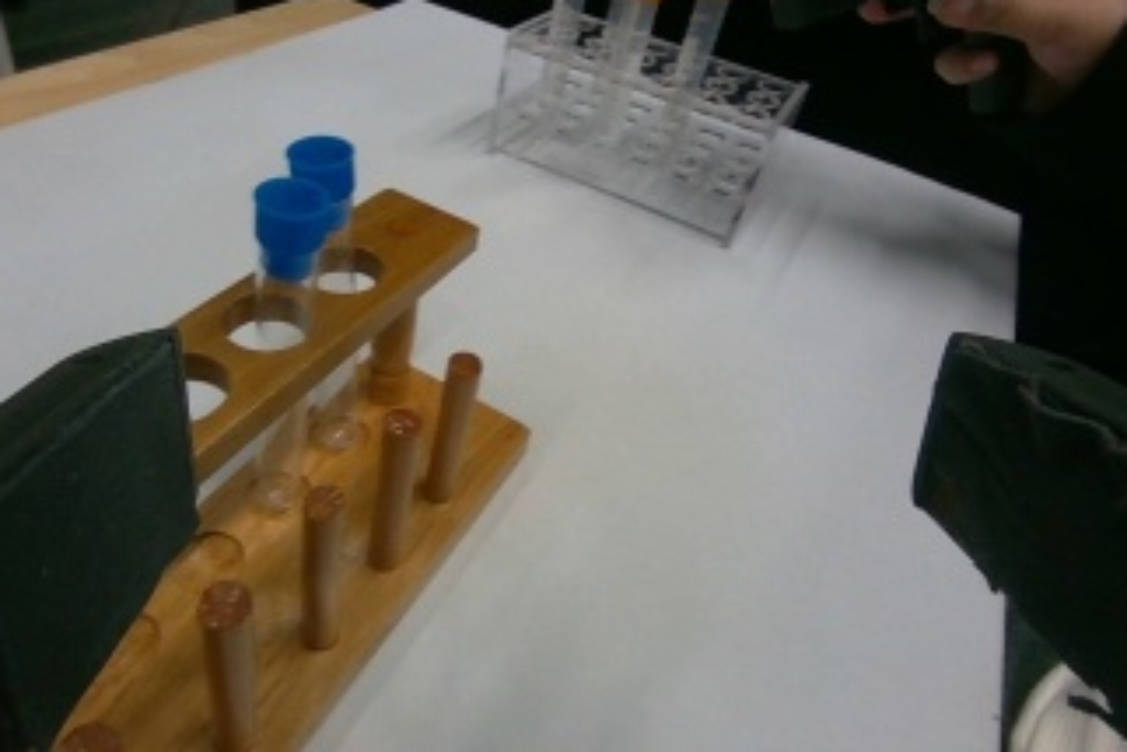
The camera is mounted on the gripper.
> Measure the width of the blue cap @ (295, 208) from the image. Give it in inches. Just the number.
0.6
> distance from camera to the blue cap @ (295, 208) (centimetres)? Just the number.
17.1
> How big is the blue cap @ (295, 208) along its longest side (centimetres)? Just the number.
2.2
